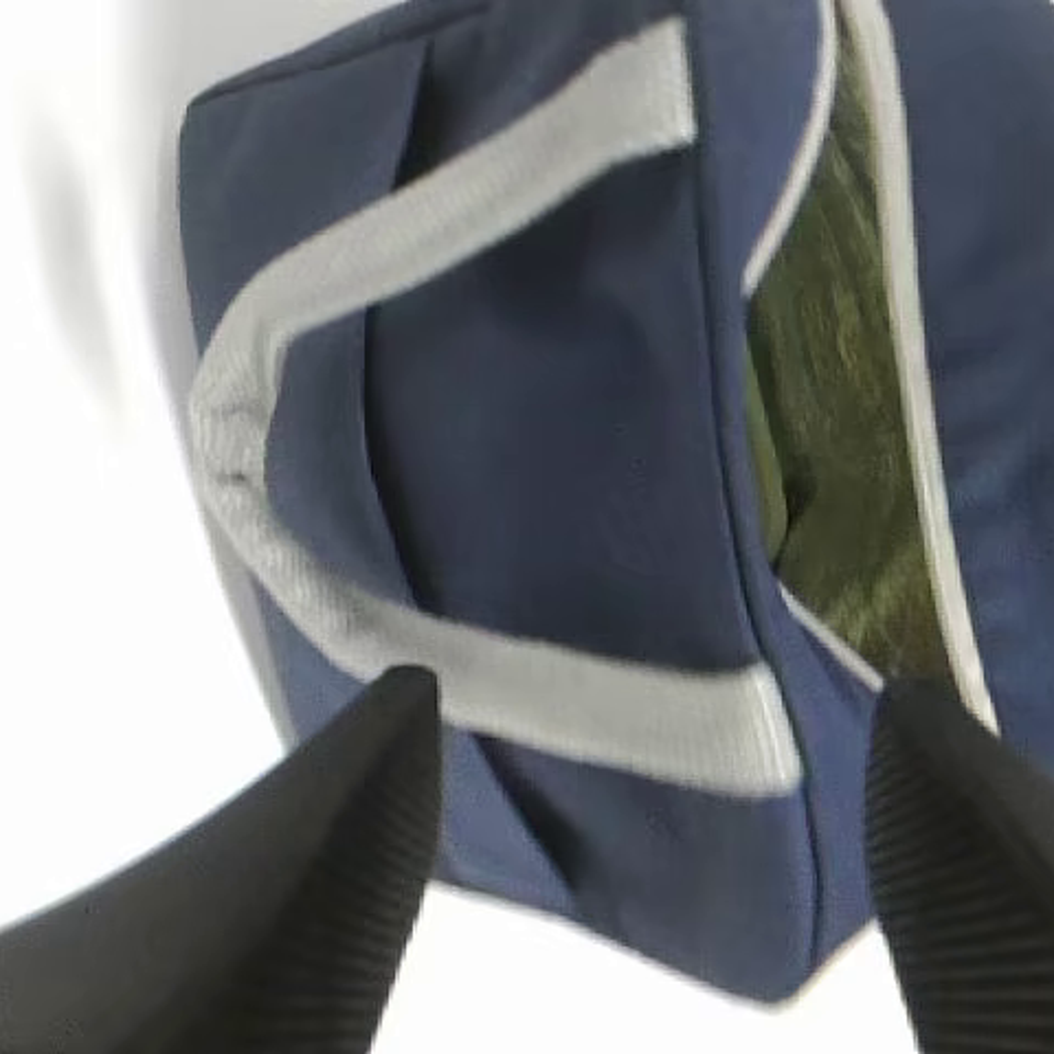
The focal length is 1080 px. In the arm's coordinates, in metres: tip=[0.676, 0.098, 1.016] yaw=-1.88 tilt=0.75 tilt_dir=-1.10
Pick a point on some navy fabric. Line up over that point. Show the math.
Navy fabric: pixel (1028, 319)
Going straight down, the gripper lands at: (200, 681)
Error right in the picture ≈ 0.151 m
Error up in the picture ≈ 0.093 m
Picture right, in the arm's axes = (cos(yaw), sin(yaw)) = (cos(-1.88), sin(-1.88)) = (-0.304, -0.953)
Picture up, in the arm's axes = (-sin(yaw), cos(yaw)) = (0.953, -0.304)
Move = error right × picture right + error up × picture up = 0.151 × (-0.304, -0.953) + 0.093 × (0.953, -0.304) = (0.043, -0.172) m
New position = tip + move = (0.676, 0.098) + (0.043, -0.172) = (0.719, -0.074) m
Distance to move = √(0.043² + (-0.172)²) = 0.177 m
Lined up before the move (within 0.02 m)? 0.177 ≥ 0.02, so no
